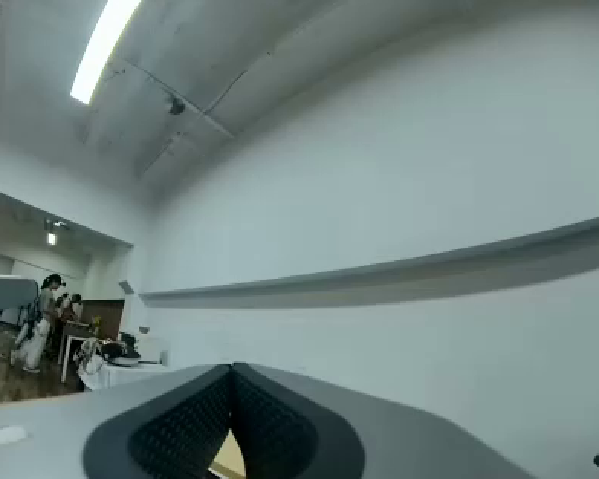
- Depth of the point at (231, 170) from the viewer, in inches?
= 76.6
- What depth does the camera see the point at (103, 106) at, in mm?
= 1614
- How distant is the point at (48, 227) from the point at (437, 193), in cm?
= 616.9
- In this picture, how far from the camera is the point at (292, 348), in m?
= 1.224
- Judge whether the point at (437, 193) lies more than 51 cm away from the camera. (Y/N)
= Y
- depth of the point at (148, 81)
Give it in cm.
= 162.6
